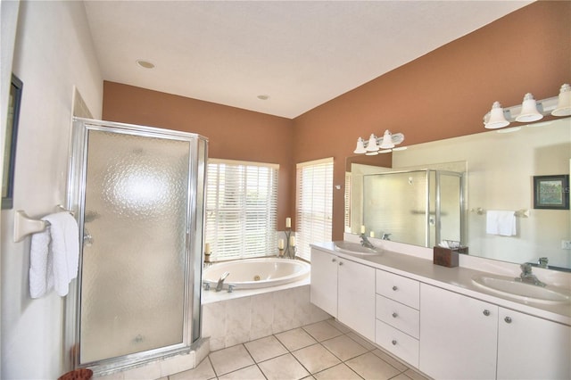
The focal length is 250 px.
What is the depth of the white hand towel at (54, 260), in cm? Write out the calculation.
Edges: (63, 211), (60, 296)
True size ≈ 37.0 cm
Size in the image = √((63 - 60)² + (296 - 211)²) = 85 px
Depth = focal length · true size / size in the image = 250 · 37.0 / 85 = 108.8 cm
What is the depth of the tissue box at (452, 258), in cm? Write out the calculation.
Edges: (433, 253), (467, 254)
True size ≈ 26.1 cm
Size in the image = √((467 - 433)² + (254 - 253)²) = 34 px
Depth = focal length · true size / size in the image = 250 · 26.1 / 34 = 191.9 cm
